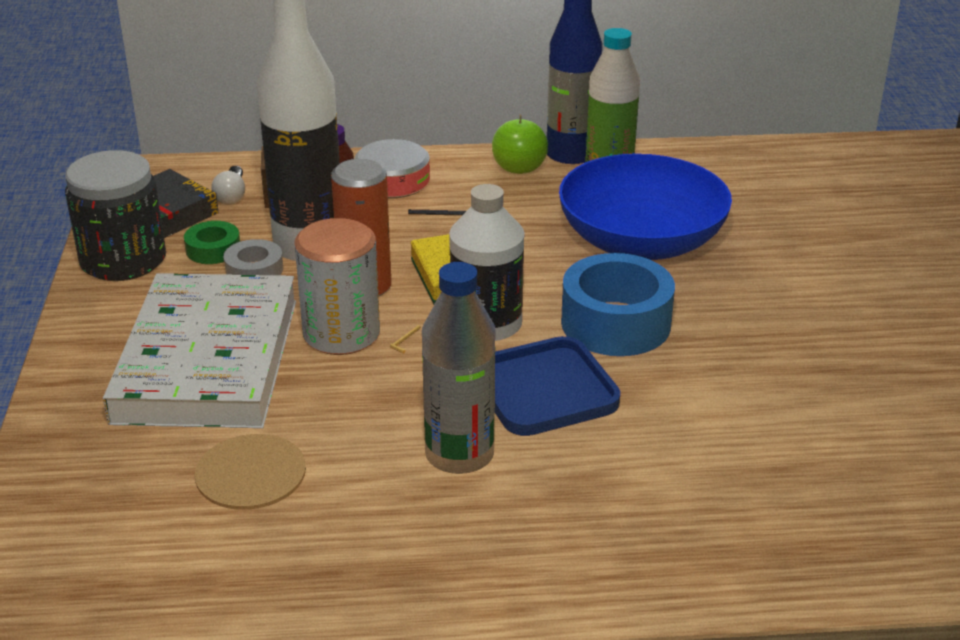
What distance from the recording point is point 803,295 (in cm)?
134.8

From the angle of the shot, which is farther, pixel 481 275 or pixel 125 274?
pixel 125 274

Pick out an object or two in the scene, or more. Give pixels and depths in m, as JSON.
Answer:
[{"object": "tray", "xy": [551, 386], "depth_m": 1.219}]

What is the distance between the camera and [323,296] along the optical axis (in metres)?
1.223

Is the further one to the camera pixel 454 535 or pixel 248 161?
pixel 248 161

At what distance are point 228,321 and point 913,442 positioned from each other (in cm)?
62.5

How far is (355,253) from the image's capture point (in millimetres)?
1207

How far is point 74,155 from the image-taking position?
3.108 m

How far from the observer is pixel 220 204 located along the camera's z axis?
1.498 metres

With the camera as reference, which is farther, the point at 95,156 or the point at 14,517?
the point at 95,156

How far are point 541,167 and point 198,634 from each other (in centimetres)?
77.0

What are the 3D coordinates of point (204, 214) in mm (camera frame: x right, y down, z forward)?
(-301, -115, 1466)

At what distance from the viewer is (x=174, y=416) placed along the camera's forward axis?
1172 millimetres

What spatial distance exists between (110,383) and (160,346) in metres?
0.065

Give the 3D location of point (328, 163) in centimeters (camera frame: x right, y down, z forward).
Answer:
(-15.2, -15.7, 135.1)

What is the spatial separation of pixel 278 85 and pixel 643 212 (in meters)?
0.428

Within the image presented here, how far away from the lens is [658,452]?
3.766 feet

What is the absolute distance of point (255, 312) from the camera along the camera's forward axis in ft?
4.161
